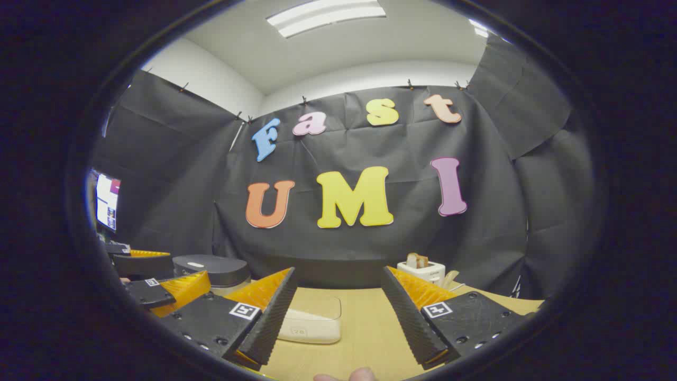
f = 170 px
Prompt: Estimate the real-world distance between the spot at pixel (249, 213) and the spot at pixel (372, 126). No need to be exact. Use a full sentence.
Response: The distance of the spot at pixel (249, 213) from the spot at pixel (372, 126) is about 36 inches.

Prompt: If I'm looking through this camera, how far away is the spot at pixel (372, 126)? No need to be exact. Use a full sentence.
Response: As far as I can tell, the spot at pixel (372, 126) is 35 inches from the camera.

Prompt: Please give distance of the spot at pixel (205, 171) from the spot at pixel (328, 175). No need to be exact. Use a full sentence.
Response: Measured point to point, the spot at pixel (205, 171) and the spot at pixel (328, 175) are 35 inches apart.

